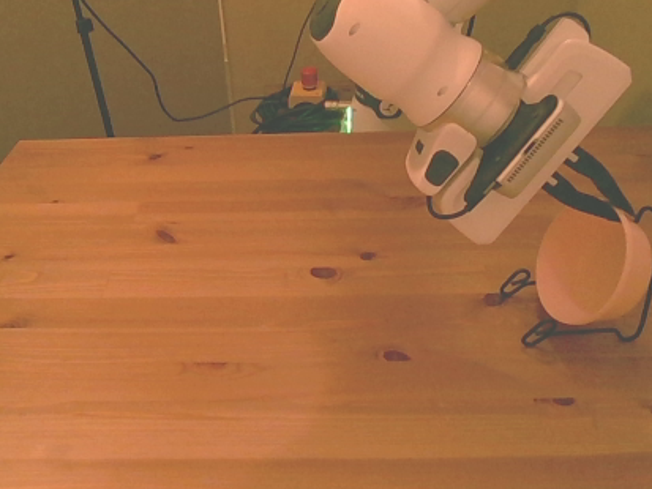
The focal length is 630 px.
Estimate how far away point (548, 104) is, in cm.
53.4
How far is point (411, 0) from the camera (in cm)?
49.9
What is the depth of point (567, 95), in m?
0.529
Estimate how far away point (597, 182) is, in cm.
56.3
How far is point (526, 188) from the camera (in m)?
0.557
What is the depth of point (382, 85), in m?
0.512
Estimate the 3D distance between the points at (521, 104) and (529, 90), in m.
0.013
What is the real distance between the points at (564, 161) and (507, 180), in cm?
5.3
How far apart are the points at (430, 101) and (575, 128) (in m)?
0.135
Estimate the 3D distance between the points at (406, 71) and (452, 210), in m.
0.139
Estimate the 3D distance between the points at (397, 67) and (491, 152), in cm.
12.2
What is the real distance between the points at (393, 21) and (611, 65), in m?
0.191
